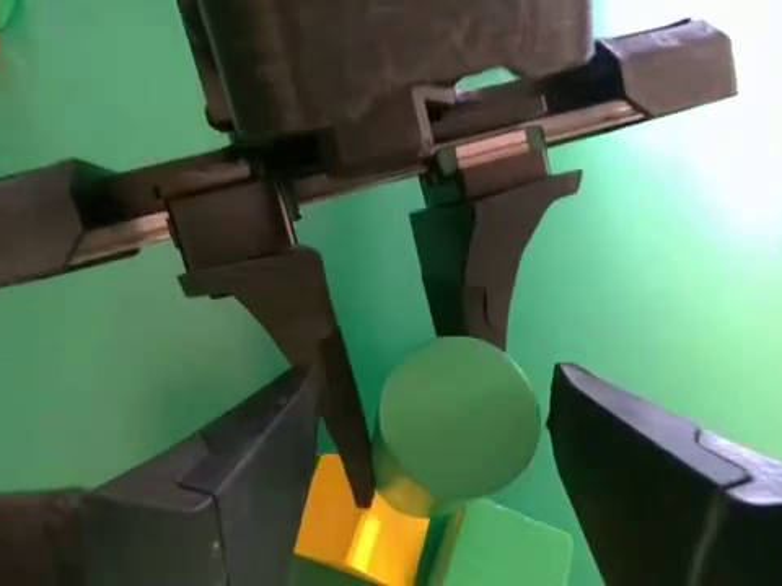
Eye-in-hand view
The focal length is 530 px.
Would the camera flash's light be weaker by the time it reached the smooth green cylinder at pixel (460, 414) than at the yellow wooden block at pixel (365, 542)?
no
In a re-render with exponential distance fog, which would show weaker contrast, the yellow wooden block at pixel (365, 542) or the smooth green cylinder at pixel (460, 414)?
the yellow wooden block
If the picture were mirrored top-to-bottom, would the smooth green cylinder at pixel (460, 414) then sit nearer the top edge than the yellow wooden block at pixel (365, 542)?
no
